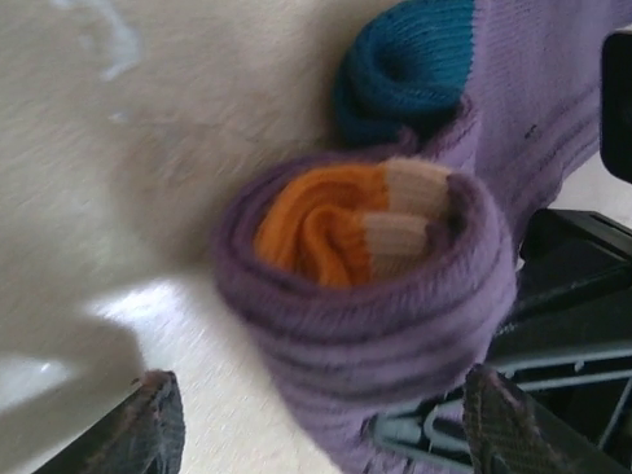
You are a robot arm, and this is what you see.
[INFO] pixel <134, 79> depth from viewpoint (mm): 81
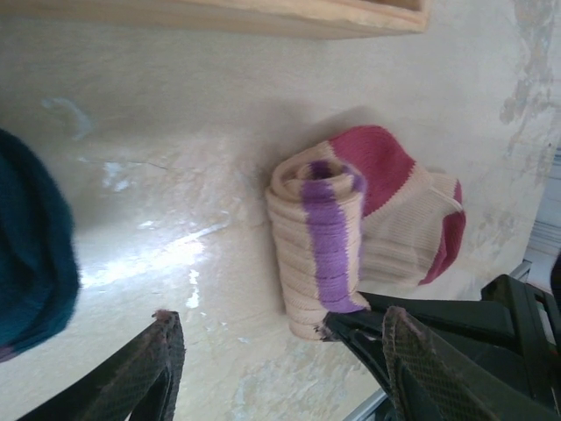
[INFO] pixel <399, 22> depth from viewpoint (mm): 110
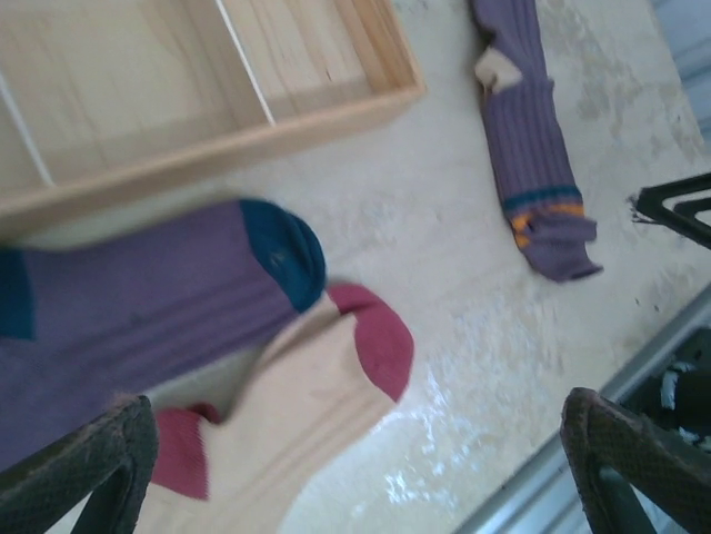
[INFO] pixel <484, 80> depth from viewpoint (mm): 360
